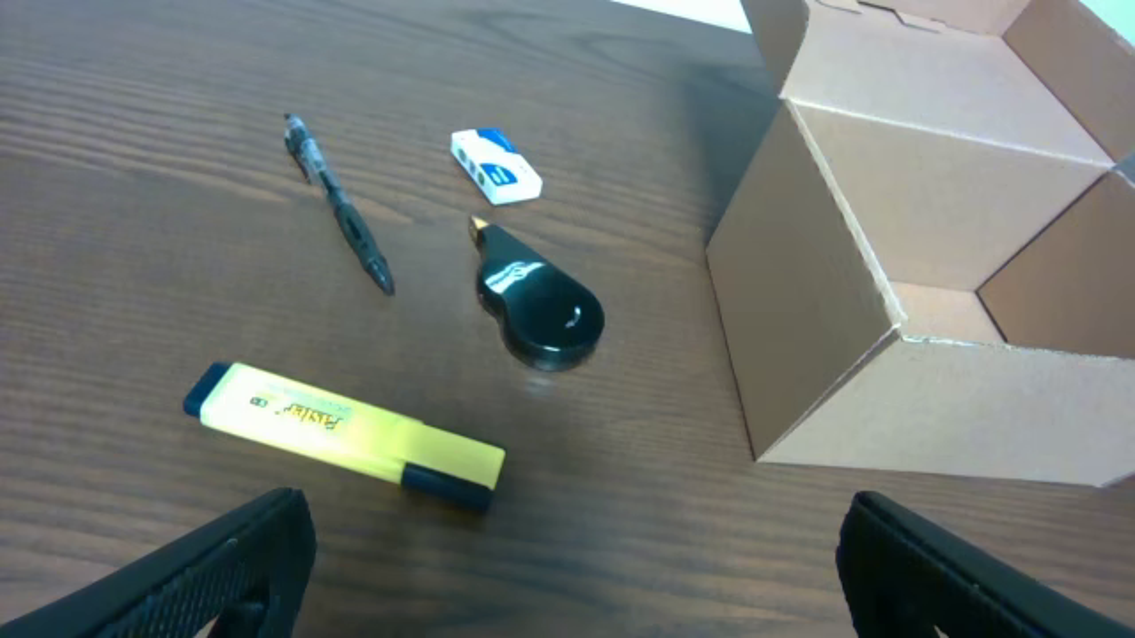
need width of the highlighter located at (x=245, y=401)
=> Roughly 2 cm
